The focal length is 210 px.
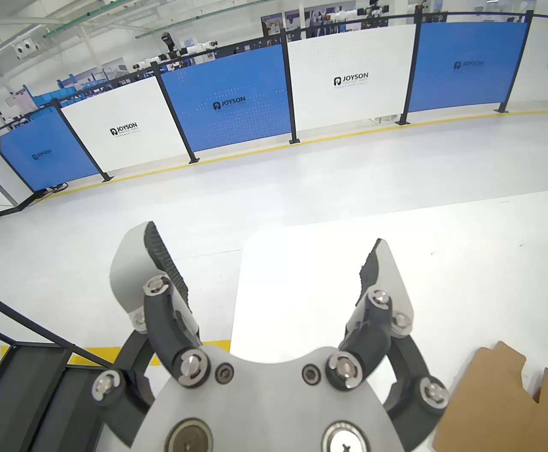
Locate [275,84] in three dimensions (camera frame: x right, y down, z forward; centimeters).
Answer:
(9.2, -162.3, 220.5)

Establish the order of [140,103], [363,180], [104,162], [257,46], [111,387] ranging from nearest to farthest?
[111,387] < [363,180] < [257,46] < [140,103] < [104,162]

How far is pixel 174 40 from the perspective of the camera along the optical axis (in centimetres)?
363.1

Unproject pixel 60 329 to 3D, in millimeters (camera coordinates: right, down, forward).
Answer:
(-1374, 654, 1252)

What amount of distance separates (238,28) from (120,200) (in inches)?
150.12

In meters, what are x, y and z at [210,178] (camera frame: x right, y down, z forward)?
(-0.625, -0.592, 2.284)

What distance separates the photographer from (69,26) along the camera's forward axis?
328.7cm

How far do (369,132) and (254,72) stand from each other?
1489 millimetres

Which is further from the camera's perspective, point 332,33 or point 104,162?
point 104,162

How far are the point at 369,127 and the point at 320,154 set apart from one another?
87.4cm

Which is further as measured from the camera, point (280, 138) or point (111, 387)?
point (280, 138)

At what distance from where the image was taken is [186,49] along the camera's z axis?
3.312 m

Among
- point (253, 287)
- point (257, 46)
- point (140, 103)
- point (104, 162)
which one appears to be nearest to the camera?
point (253, 287)

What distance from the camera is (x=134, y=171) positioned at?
9.222 ft

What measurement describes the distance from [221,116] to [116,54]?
3481 mm

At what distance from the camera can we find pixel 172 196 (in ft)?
7.068

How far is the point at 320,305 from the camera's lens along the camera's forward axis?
348mm

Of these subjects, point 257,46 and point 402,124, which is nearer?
point 257,46

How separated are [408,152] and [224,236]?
6.453 ft

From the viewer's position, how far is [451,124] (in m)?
2.284

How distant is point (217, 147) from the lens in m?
2.707

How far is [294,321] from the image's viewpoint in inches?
13.21

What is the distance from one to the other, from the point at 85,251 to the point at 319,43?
302.8 cm
